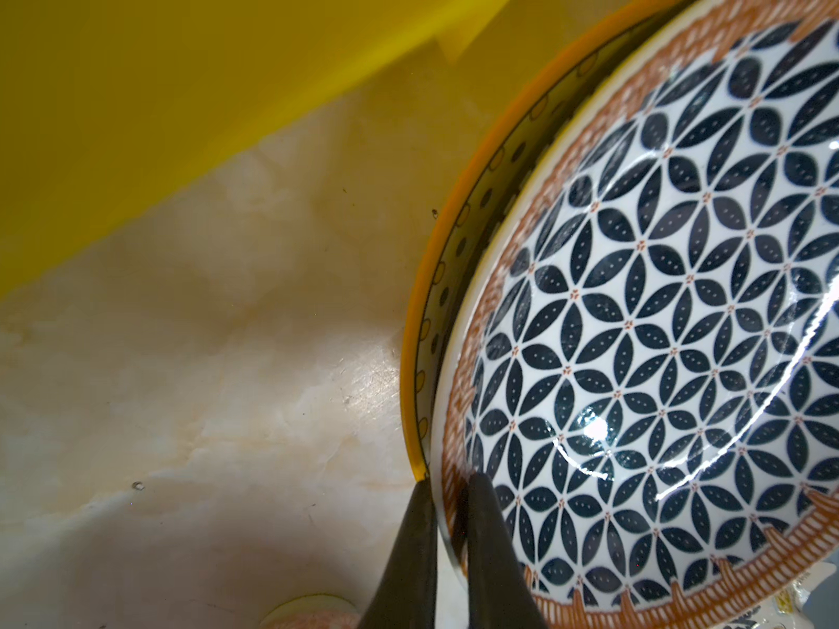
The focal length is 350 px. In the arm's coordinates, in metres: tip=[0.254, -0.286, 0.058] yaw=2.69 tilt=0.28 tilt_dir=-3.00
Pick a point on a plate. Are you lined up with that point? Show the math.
Plate: pixel (692, 391)
Spot straight below the gripper: (444, 506)
Error right in the image ≈ 0.113 m
Error up in the image ≈ -0.001 m
Image right, in the arm's axes = (cos(yaw), sin(yaw)) = (cos(2.69), sin(2.69)) = (-0.900, 0.436)
Image up, in the arm's axes = (-sin(yaw), cos(yaw)) = (-0.436, -0.900)
Move = error right × image right + error up × image up = 0.113 × (-0.900, 0.436) + (-0.001) × (-0.436, -0.900) = (-0.101, 0.050) m
Target = tip + move = (0.254, -0.286) + (-0.101, 0.050) = (0.153, -0.236) m
Length of the move = √((-0.101)² + 0.050²) = 0.113 m
Lined up (within 0.02 m)? 0.113 ≥ 0.02, so no
